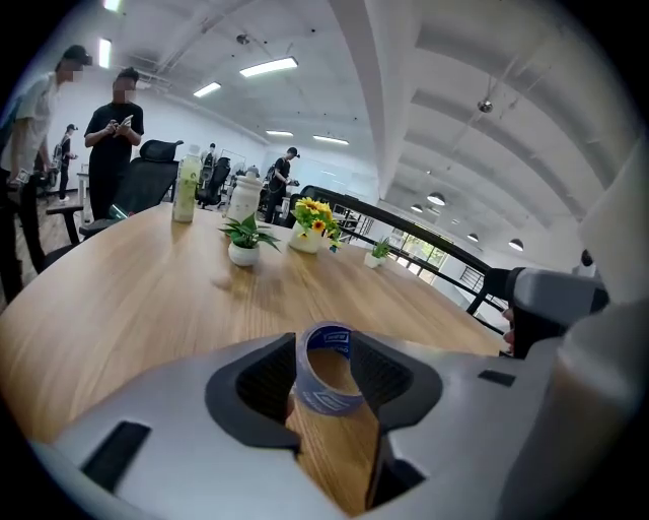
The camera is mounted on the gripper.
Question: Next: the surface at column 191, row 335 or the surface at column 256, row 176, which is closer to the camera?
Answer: the surface at column 191, row 335

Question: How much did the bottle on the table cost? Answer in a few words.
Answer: I can't tell from the photo.

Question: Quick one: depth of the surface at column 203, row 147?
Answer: about 10.1 ft

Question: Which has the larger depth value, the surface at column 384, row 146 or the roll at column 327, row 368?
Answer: the surface at column 384, row 146

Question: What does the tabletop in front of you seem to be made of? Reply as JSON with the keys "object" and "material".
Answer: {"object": "tabletop", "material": "wood"}

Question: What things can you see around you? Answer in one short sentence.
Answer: I can see a roll of tape, a table, potted plants, yellow flowers, a bottle, office chairs and several people.

